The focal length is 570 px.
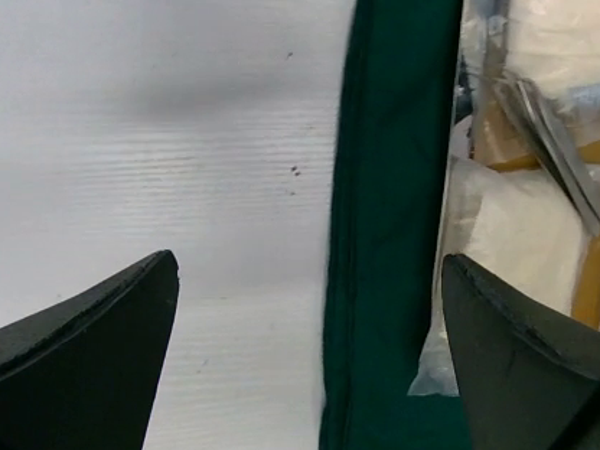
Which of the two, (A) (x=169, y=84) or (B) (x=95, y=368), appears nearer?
(B) (x=95, y=368)

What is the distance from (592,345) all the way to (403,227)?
186mm

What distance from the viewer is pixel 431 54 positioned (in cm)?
23.3

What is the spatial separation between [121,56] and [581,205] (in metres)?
0.221

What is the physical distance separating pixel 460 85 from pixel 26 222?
0.193 metres

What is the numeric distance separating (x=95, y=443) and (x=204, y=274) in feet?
0.551

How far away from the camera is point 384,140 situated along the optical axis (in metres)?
0.249

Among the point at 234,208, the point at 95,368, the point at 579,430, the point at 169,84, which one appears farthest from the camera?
the point at 234,208

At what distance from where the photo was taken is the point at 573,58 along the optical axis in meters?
0.229

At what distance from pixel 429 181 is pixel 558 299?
0.099 meters

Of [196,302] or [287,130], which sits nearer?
[287,130]

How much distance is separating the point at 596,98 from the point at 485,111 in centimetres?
5.3

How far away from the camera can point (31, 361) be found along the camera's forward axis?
0.270ft

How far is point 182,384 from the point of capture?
29.6 centimetres

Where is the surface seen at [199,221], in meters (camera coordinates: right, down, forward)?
(-0.045, -0.002, 0.259)

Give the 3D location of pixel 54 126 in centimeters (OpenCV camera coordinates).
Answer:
(-9.9, -4.0, 23.2)

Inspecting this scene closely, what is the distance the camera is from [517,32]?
0.223 metres

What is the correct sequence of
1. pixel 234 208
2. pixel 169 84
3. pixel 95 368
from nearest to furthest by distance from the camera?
pixel 95 368 < pixel 169 84 < pixel 234 208

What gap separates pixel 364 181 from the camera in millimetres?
257

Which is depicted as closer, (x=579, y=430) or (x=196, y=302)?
(x=579, y=430)

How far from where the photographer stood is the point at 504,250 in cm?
26.1

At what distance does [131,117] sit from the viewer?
235mm

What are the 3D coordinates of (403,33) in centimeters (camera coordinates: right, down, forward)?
(4.2, -7.8, 22.8)
